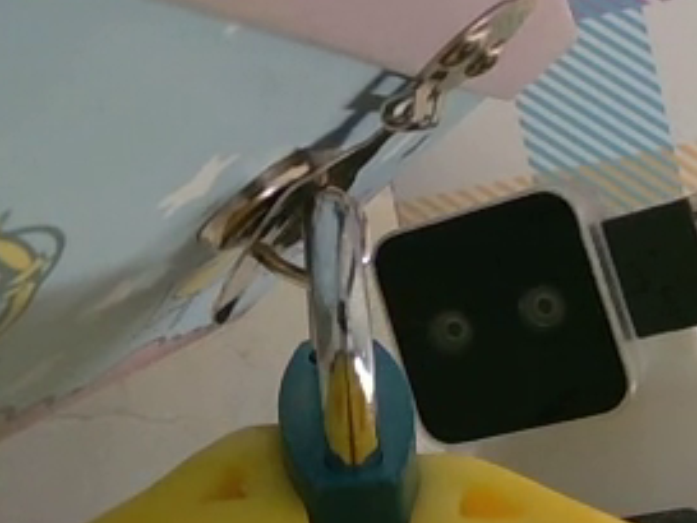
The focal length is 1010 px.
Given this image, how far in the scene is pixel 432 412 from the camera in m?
0.191

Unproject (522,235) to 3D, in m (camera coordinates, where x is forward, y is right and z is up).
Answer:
(0.182, 0.031, 0.005)

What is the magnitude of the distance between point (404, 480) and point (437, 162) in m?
0.572

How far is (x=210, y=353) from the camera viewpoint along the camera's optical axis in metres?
0.306

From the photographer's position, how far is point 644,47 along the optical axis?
60.2 centimetres

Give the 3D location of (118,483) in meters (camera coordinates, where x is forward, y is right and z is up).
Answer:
(0.246, -0.054, -0.052)

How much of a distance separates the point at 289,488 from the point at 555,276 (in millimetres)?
106

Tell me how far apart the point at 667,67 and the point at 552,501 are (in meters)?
0.565

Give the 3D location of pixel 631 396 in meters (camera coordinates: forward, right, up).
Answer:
(0.187, 0.052, -0.024)

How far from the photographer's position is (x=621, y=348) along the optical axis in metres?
0.179

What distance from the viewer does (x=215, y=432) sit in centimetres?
30.0

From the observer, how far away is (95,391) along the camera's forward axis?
240mm

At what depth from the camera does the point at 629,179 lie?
617 millimetres

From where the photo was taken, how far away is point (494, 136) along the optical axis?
0.633 m

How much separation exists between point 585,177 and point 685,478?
452 mm

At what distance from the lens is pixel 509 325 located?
0.608 ft
